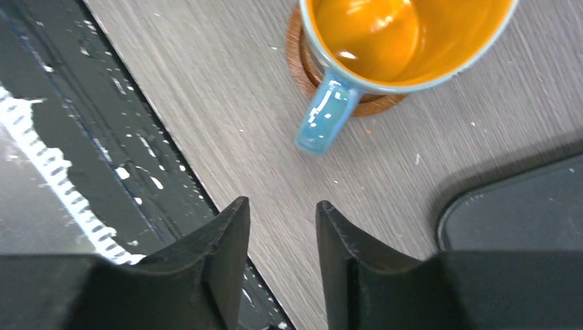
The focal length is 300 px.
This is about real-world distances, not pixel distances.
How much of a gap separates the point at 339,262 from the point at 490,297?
54 millimetres

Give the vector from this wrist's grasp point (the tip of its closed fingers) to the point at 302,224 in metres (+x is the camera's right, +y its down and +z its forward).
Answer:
(0.016, 0.033, 0.123)

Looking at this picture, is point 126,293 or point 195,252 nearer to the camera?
point 126,293

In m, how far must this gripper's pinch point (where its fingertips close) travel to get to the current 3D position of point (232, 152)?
0.13

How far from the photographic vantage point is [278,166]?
26.1 centimetres

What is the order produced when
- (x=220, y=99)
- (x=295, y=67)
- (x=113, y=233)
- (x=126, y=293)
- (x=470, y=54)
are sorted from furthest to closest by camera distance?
(x=113, y=233), (x=220, y=99), (x=295, y=67), (x=470, y=54), (x=126, y=293)

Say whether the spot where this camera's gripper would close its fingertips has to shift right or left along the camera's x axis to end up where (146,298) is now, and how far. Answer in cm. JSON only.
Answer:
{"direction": "left", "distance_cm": 2.0}

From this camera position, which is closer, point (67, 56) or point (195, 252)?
point (195, 252)

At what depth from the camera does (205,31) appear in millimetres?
240

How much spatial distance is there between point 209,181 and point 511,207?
264 mm

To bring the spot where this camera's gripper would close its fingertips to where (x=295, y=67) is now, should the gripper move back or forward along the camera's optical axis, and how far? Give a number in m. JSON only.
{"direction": "forward", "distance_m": 0.082}

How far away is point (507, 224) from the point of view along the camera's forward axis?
25.5 centimetres

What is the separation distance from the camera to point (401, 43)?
0.714 feet

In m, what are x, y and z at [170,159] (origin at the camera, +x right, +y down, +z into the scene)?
(-0.106, -0.009, 0.268)

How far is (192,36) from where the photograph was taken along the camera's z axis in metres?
0.24

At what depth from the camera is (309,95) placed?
23.5 cm

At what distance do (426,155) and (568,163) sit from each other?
4.34 inches

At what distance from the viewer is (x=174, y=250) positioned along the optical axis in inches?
3.25

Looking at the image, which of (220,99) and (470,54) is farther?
(220,99)

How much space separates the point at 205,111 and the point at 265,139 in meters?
0.06

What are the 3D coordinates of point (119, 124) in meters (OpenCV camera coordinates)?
(-0.151, -0.040, 0.264)

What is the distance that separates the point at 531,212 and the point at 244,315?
28.0cm

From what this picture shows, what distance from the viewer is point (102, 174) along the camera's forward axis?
0.902 ft

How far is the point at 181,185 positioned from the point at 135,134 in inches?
2.37

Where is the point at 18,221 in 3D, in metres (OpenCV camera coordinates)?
(-0.270, 0.053, 0.295)

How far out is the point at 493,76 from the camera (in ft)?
0.75

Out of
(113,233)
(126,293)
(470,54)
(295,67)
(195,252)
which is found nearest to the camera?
(126,293)
